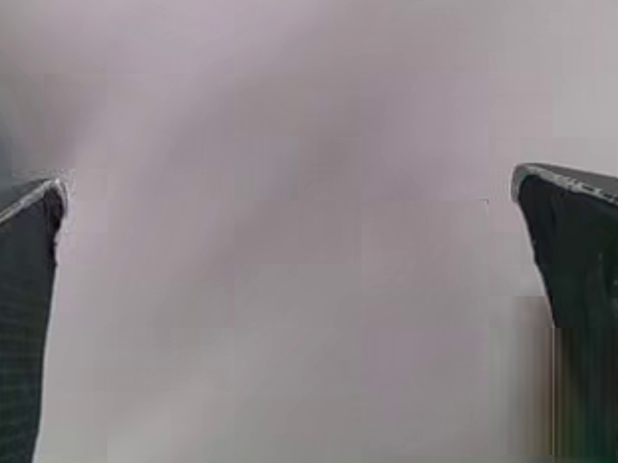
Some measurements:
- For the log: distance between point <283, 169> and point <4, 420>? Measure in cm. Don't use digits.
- ten centimetres
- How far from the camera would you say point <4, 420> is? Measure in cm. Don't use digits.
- seven centimetres
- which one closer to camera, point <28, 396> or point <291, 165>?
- point <28, 396>
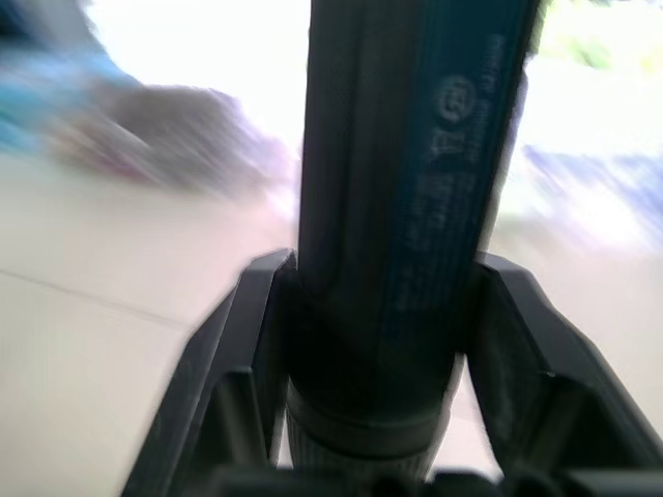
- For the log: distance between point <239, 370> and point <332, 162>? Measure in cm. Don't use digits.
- three centimetres
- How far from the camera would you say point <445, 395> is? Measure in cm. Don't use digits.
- eight centimetres
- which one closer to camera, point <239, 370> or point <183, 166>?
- point <239, 370>
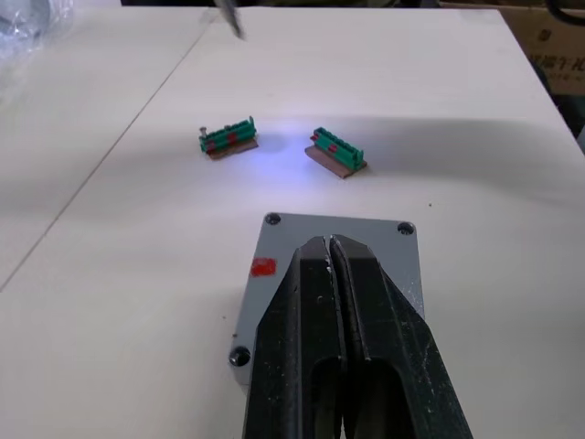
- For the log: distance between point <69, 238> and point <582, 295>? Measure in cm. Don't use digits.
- thirty-one centimetres
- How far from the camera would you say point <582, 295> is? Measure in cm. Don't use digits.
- twenty centimetres
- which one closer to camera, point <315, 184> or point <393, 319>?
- point <393, 319>
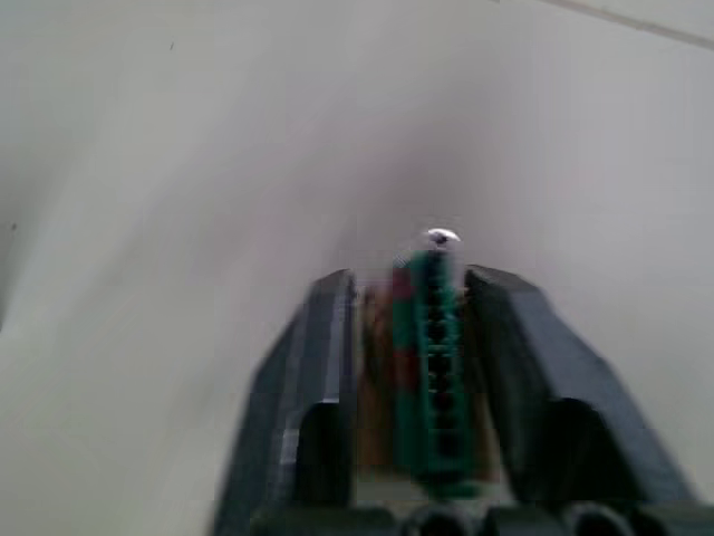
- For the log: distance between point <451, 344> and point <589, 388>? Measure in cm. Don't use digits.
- three centimetres
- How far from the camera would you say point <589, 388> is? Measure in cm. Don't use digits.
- six centimetres
